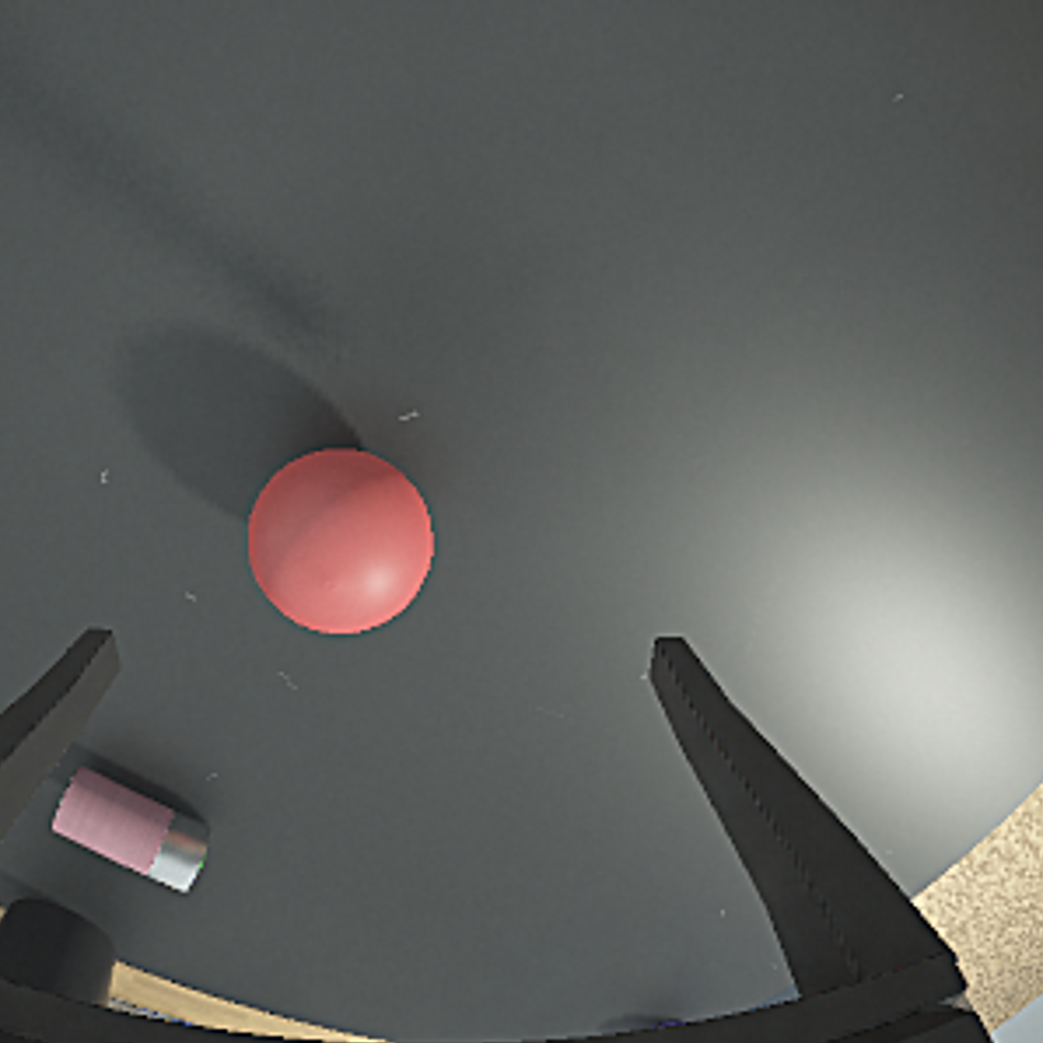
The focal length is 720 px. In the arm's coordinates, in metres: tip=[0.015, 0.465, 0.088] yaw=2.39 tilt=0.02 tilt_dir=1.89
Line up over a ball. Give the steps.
Ball: at (341, 540)
Spot straight below the gripper: (382, 608)
Offset right in the picture ≈ -0.008 m
Offset up in the picture ≈ 0.017 m
Picture right, in the arm's axes = (cos(yaw), sin(yaw)) = (cos(2.39), sin(2.39)) = (-0.731, 0.683)
Picture up, in the arm's axes = (-sin(yaw), cos(yaw)) = (-0.683, -0.731)
Move = offset right × picture right + offset up × picture up = -0.008 × (-0.731, 0.683) + 0.017 × (-0.683, -0.731) = (-0.006, -0.018) m
Goal = tip + move = (0.015, 0.465) + (-0.006, -0.018) = (0.009, 0.447) m
Length of the move = √((-0.006)² + (-0.018)²) = 0.019 m
Lined up to begin with (within 0.02 m)? 0.019 < 0.02, so yes
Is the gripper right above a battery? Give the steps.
Battery: at (131, 831)
Spot straight below the gripper: (382, 608)
Offset right in the picture ≈ -0.085 m
Offset up in the picture ≈ -0.099 m
Picture right, in the arm's axes = (cos(yaw), sin(yaw)) = (cos(2.39), sin(2.39)) = (-0.731, 0.683)
Picture up, in the arm's axes = (-sin(yaw), cos(yaw)) = (-0.683, -0.731)
Move = offset right × picture right + offset up × picture up = -0.085 × (-0.731, 0.683) + (-0.099) × (-0.683, -0.731) = (0.130, 0.014) m
Goal = tip + move = (0.015, 0.465) + (0.130, 0.014) = (0.145, 0.479) m
Length of the move = √(0.130² + 0.014²) = 0.131 m
Lined up (within 0.02 m)? 0.131 ≥ 0.02, so no
